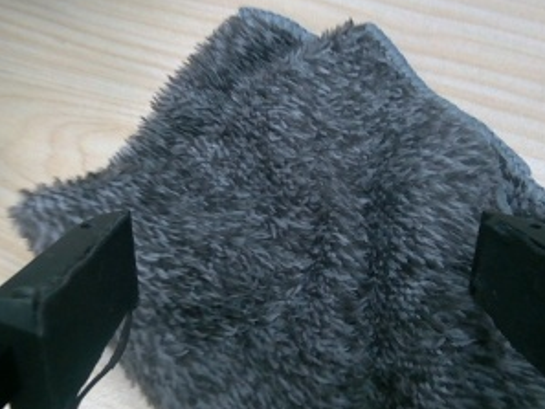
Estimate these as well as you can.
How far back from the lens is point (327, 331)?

Somewhere near 4.2in.

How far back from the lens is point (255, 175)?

Somewhere near 5.4in.

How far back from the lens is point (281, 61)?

Somewhere near 6.4in.

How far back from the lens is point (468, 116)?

Somewhere near 5.8in.

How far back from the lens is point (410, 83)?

Somewhere near 6.0in.

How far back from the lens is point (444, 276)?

Somewhere near 4.3in.

